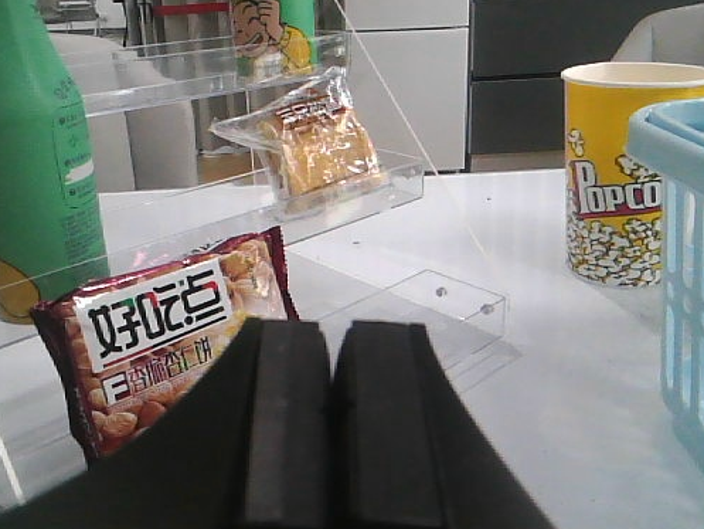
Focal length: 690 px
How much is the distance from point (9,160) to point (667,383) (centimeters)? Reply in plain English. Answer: I'd say 38.4 cm.
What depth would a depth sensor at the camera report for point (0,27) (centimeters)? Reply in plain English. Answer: The depth is 32.0 cm.
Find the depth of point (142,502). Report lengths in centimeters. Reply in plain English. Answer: It's 6.7 cm away.
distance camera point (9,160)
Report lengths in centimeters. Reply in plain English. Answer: That's 33.2 cm.
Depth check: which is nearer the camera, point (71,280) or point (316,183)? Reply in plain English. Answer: That's point (71,280).
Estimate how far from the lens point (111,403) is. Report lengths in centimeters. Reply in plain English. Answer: Maybe 34.2 cm.
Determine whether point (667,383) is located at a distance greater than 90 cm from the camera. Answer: nope
